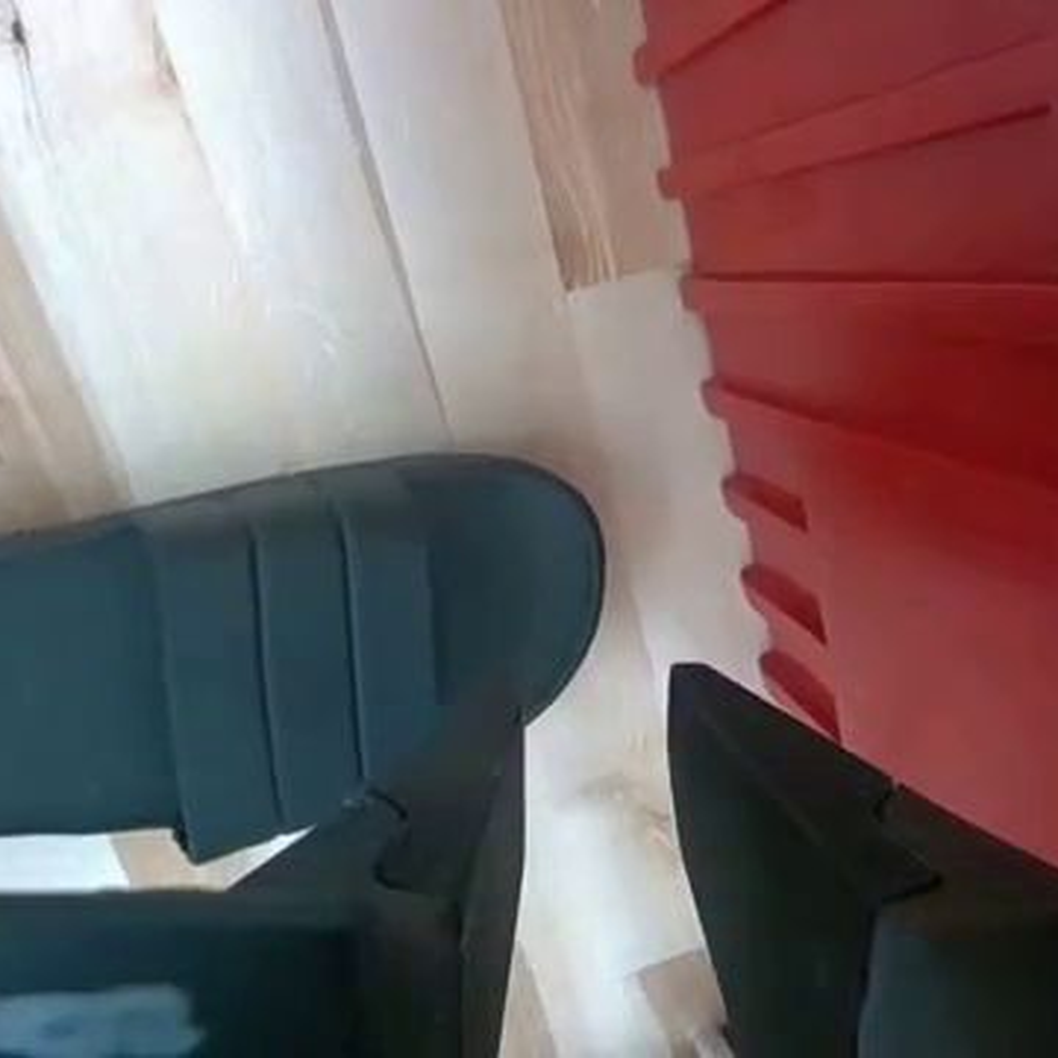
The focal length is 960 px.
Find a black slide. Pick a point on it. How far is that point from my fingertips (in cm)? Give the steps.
Where the fingertips would meet: at (600, 698), depth ≈ 10.9 cm
Black slide: at (183, 662), depth ≈ 21.6 cm
Forward = object depth − fingertip depth = 21.6 − 10.9 = 10.7 cm
Right of the fingertips ≈ -8.4 cm
Down from the fingertips ≈ 1.0 cm
Straight-line distance = √(forward² + right² + down²) = √(10.7² + (-8.4)² + 1.0²) = 13.6 cm
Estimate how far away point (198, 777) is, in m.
0.224
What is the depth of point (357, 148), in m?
0.259
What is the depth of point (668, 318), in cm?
28.9
